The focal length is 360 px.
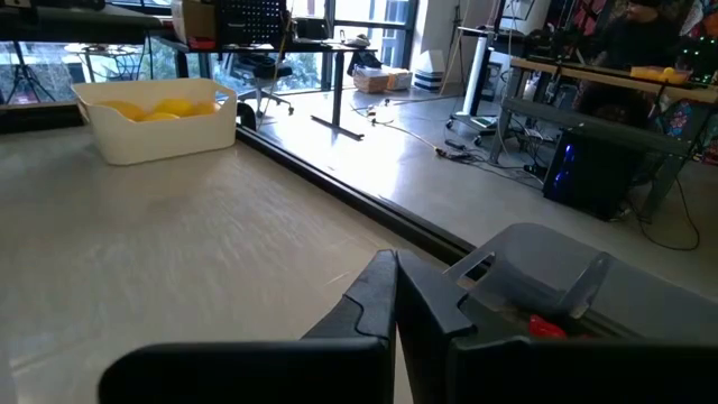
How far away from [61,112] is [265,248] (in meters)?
0.50

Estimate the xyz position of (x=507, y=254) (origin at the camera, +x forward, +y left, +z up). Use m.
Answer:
(0.270, -0.105, -0.039)

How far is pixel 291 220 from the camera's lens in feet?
1.33

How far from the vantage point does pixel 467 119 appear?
12.534 ft

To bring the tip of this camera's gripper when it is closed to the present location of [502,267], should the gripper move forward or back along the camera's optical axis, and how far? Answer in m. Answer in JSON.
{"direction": "forward", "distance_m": 0.168}

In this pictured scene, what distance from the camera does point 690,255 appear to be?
2.09 meters

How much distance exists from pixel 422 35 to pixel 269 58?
9.625 feet

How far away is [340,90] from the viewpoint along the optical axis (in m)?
3.43

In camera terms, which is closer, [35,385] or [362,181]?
[35,385]

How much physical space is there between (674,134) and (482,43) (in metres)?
2.09

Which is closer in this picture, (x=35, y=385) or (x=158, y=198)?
(x=35, y=385)

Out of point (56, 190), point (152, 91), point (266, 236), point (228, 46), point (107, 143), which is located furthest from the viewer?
point (228, 46)

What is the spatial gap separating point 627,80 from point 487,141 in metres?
1.41

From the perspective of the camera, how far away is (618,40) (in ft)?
8.43

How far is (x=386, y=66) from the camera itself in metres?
5.38

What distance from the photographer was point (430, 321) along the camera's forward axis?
70mm

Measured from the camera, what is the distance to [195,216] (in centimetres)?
39.4

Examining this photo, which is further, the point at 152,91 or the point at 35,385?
the point at 152,91

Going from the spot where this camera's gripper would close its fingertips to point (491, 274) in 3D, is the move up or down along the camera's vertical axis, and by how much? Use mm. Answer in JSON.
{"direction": "down", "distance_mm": 37}

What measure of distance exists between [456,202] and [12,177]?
2211 millimetres

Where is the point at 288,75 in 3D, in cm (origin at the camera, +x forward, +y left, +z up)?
(393.4, 83.6, 136.5)

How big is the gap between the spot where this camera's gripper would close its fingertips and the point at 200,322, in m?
0.22

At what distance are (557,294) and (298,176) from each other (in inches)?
13.65

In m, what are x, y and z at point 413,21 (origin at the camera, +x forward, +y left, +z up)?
(5.370, -0.699, 2.664)

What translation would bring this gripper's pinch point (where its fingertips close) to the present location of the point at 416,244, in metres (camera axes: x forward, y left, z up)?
(0.275, -0.043, -0.026)

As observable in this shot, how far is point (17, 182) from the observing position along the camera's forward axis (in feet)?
1.37

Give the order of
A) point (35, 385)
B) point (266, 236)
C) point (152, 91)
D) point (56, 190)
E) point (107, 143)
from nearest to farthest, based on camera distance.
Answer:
point (35, 385) → point (266, 236) → point (56, 190) → point (107, 143) → point (152, 91)
